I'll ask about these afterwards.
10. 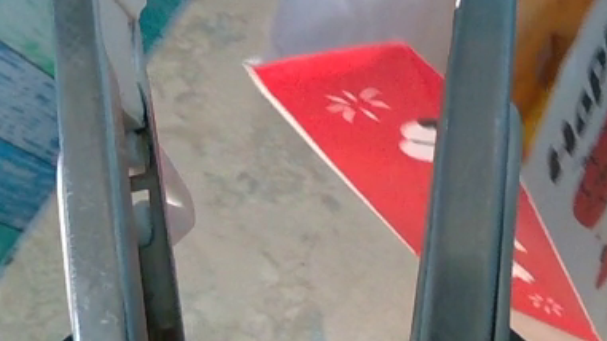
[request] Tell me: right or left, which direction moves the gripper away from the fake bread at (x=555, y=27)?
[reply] Left.
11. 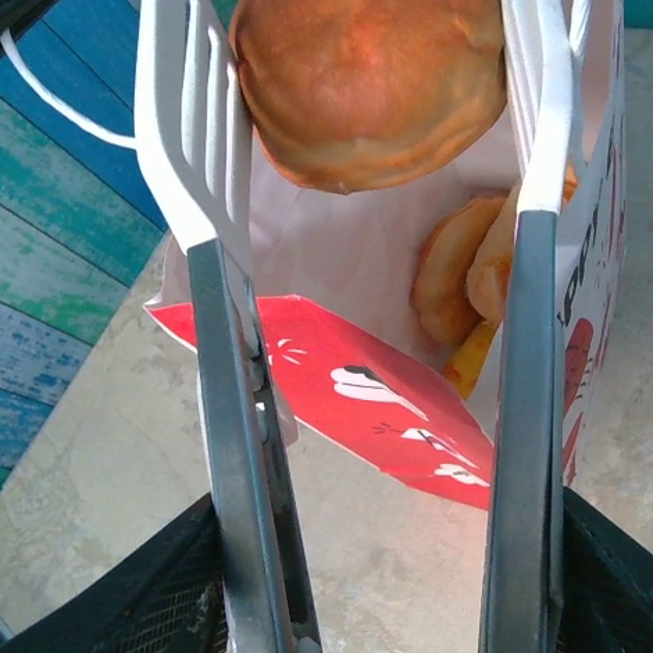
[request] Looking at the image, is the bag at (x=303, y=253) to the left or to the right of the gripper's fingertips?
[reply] Left.
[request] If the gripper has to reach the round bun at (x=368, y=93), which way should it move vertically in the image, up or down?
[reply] Up.
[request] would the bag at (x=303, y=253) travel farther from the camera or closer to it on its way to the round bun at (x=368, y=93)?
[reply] Closer.
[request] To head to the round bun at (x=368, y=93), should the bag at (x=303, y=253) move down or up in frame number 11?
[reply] Up.
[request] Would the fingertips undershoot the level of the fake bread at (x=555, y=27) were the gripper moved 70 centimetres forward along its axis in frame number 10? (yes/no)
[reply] No.
